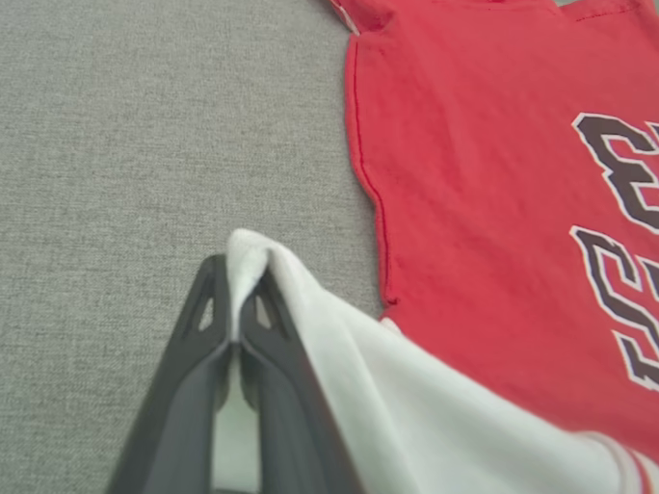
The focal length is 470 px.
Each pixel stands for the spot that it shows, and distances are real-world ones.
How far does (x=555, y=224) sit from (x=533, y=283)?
1.47 inches

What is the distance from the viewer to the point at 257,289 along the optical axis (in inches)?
3.63

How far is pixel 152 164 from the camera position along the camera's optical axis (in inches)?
7.42

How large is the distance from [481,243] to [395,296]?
0.05 meters

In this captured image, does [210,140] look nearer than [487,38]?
Yes

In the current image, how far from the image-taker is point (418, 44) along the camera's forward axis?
26.7cm

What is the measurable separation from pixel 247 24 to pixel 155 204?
0.15 meters

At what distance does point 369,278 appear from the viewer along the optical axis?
0.19 meters

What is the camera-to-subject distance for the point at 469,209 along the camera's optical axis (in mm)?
215

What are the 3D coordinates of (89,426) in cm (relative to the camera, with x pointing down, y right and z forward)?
(5.4, -7.1, 13.0)

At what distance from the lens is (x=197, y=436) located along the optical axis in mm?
64

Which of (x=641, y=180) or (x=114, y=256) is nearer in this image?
(x=114, y=256)

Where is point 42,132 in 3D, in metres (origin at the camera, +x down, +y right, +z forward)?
(-0.051, -0.124, 0.183)

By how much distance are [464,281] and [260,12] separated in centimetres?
20.6

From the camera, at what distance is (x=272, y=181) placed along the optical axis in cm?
20.1

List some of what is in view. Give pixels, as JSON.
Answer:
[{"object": "sleeve", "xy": [419, 446]}]

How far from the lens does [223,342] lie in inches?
3.04

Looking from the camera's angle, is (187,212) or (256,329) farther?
(187,212)
